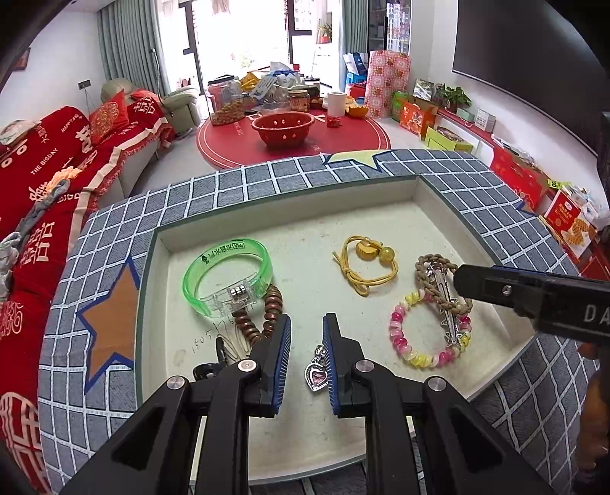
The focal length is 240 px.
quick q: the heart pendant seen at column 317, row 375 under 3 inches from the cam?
No
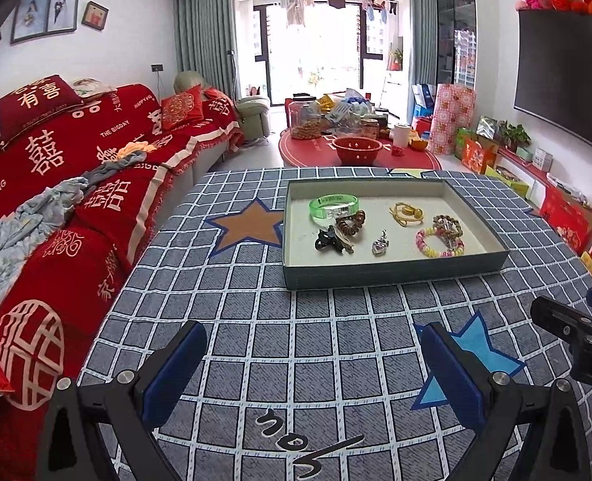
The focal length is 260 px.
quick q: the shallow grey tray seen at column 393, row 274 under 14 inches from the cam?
Yes
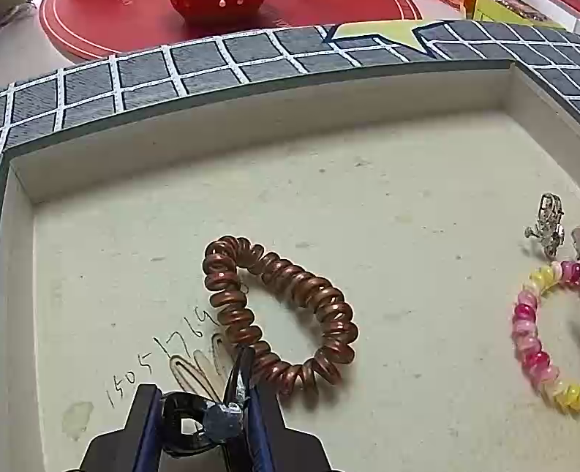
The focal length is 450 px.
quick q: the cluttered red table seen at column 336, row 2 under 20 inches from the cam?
No
